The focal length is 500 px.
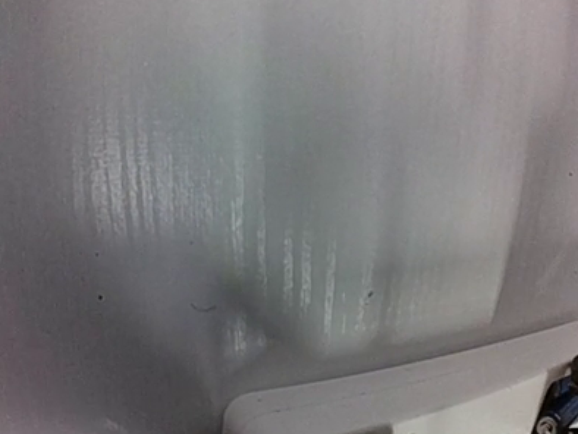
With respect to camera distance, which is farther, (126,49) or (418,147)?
(418,147)

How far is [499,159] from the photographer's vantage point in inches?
4.59

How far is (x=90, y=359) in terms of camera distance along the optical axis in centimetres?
8.0

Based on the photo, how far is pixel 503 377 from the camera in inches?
4.46

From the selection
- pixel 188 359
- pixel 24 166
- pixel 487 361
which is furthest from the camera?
pixel 487 361

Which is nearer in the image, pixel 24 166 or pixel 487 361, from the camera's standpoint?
pixel 24 166

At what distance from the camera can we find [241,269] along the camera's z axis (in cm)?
9.0

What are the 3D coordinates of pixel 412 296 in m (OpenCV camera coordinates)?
(0.029, 0.019, 0.114)

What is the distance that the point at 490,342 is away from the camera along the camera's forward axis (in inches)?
5.35

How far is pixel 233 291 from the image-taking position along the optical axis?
9.0 centimetres

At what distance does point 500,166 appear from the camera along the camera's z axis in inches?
4.61

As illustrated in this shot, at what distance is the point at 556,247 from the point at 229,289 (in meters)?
0.11

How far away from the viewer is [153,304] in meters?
0.08

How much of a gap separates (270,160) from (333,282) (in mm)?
30

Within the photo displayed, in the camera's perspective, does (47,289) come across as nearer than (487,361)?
Yes

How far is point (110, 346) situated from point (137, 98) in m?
0.04

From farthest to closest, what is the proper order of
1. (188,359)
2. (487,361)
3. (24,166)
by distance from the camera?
(487,361) > (188,359) > (24,166)

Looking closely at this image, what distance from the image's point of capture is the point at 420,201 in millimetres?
107

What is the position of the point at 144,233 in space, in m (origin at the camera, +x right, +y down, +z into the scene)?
(-0.024, 0.003, 0.080)

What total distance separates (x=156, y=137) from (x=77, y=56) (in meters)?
0.02

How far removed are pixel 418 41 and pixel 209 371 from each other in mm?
78

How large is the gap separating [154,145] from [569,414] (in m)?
0.13

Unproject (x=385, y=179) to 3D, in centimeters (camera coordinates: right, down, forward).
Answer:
(2.0, -0.8, 10.0)
